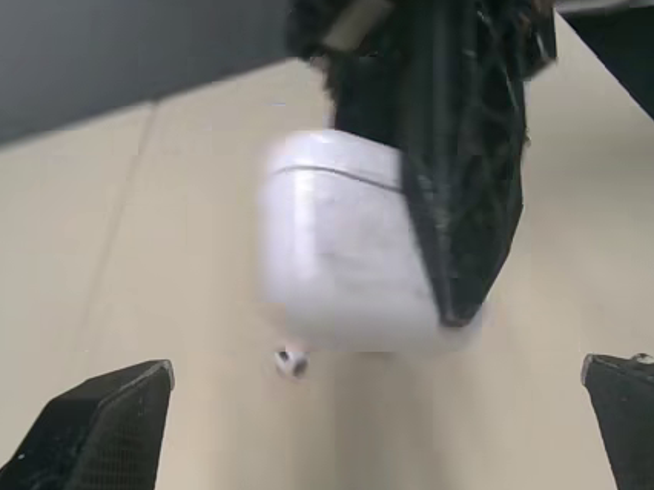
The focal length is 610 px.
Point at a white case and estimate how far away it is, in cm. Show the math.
Pixel: (344, 260)
Edges: (291, 134), (384, 350)
Span in pixels = √((384 − 291)² + (350 − 134)²) = 235 px
Actual span ≈ 4.4 cm
Depth = focal length × actual span / span in pixels = 610 × 4.4 / 235 = 11.4 cm
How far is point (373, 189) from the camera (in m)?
0.11
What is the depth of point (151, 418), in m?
0.09
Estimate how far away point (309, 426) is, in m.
0.29
